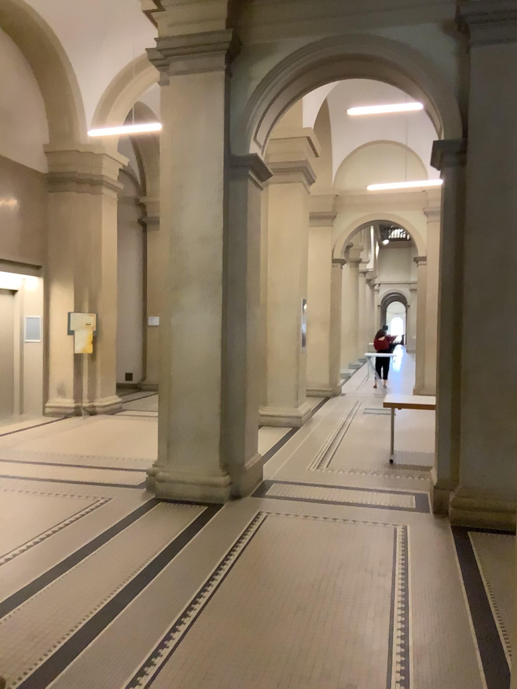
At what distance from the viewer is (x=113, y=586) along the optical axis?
3.51 metres

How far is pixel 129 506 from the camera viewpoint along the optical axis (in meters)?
4.95

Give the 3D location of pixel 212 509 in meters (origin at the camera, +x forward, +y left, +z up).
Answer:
(4.93, 0.38, -1.47)

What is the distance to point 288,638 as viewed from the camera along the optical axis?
116 inches

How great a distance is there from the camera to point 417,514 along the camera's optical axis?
483cm

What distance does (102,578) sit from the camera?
362cm

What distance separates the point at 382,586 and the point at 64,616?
1871mm

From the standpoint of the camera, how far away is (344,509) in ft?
16.1

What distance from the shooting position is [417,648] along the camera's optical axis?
2.89 metres

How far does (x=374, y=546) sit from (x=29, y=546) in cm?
246

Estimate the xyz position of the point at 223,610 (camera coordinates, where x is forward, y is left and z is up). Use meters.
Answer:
(3.23, 0.19, -1.54)

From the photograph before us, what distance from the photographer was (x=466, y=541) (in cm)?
427

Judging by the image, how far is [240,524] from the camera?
4.57 metres

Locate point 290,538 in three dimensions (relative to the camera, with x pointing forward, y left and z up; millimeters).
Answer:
(4328, -251, -1516)
